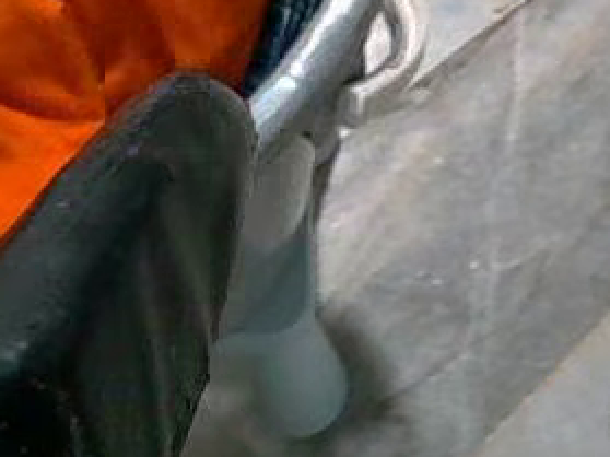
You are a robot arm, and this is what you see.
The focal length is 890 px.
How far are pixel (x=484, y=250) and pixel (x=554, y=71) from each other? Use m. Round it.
0.21 m
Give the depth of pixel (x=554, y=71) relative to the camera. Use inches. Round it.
35 in
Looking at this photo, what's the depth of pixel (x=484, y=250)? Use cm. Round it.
82 cm
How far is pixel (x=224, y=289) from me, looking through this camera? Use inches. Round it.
4 in
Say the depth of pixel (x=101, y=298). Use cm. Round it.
7 cm
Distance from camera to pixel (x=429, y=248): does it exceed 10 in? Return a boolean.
true
